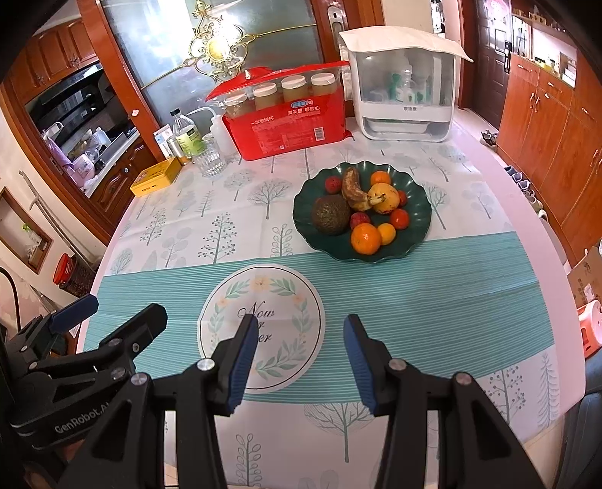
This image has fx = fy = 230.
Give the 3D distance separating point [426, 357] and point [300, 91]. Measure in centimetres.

55.5 centimetres

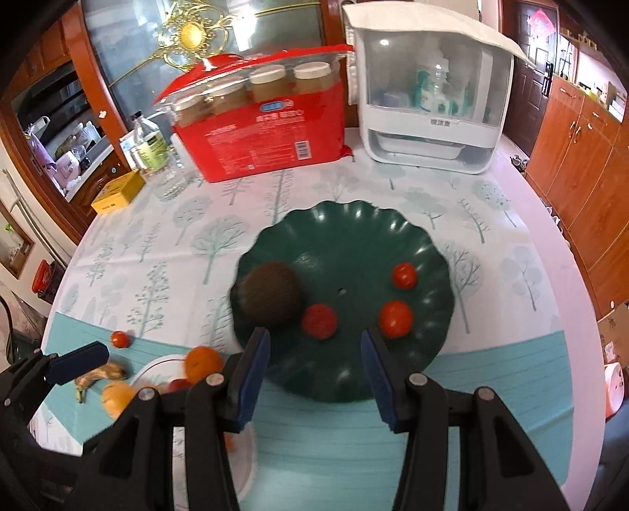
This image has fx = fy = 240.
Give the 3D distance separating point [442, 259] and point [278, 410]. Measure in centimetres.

23.6 centimetres

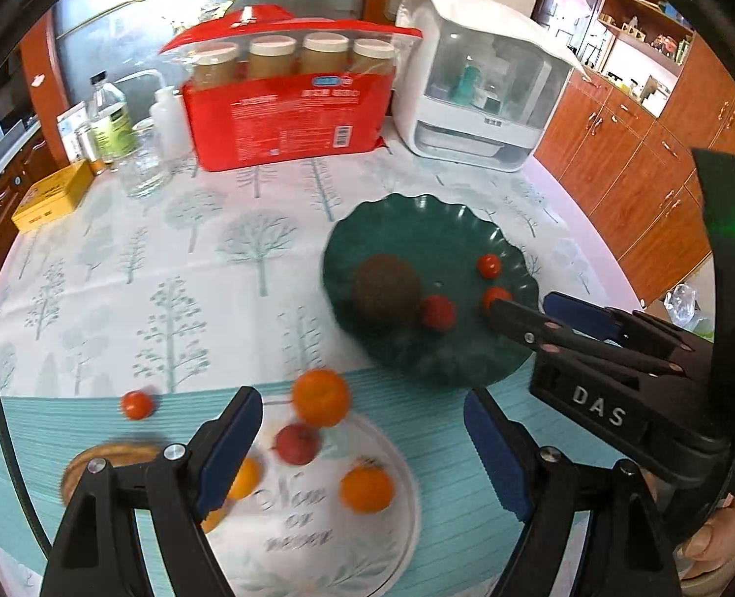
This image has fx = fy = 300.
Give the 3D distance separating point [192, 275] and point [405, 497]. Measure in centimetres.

30.0 centimetres

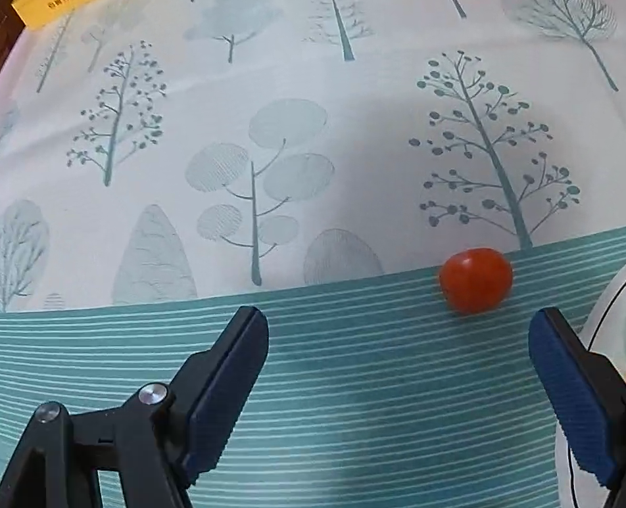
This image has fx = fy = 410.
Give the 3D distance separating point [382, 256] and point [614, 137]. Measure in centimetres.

15.3 centimetres

